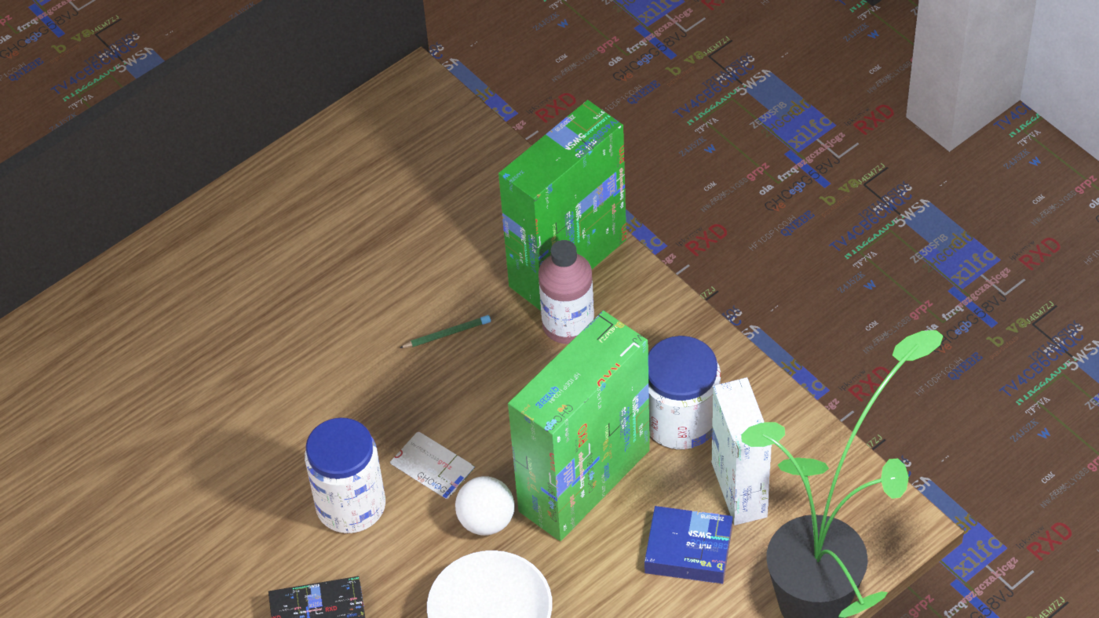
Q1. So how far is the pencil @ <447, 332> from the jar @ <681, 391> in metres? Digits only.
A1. 0.34

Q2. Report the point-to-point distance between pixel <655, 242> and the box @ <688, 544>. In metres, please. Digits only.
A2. 1.37

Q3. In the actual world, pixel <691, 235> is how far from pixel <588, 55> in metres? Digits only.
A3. 0.43

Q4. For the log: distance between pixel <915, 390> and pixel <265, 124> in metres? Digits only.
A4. 1.25

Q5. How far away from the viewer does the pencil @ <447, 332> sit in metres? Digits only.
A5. 3.08

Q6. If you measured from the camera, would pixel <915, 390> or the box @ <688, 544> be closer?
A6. box @ <688, 544>

